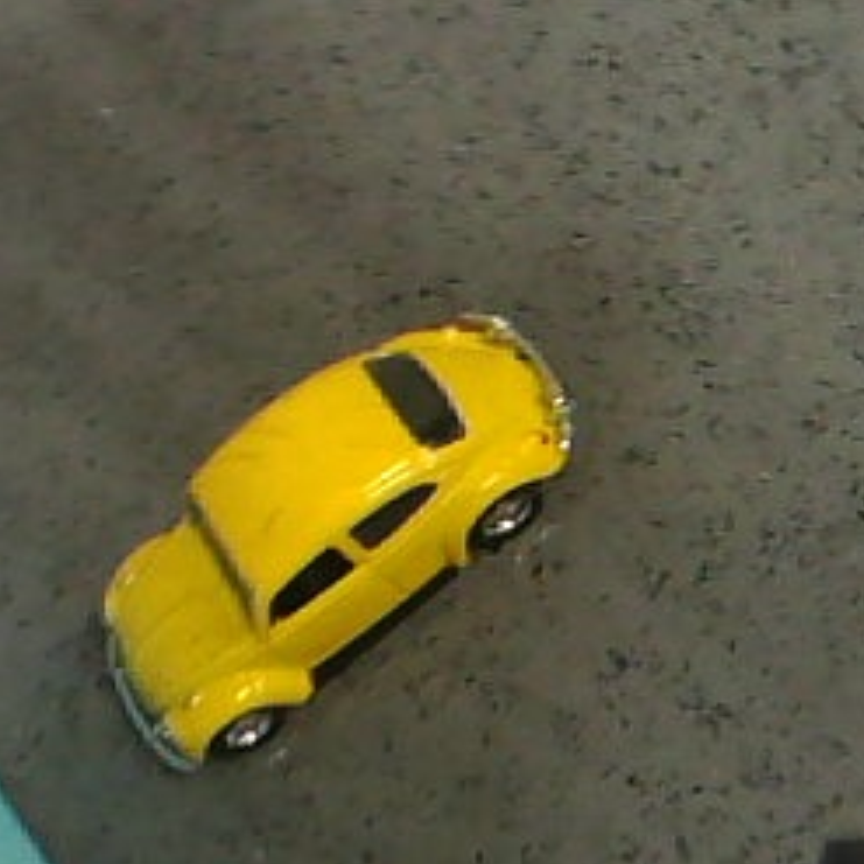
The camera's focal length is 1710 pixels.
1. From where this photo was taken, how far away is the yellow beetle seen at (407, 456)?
It's about 32.3 cm away.
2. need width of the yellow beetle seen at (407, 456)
Maybe 4.8 cm.
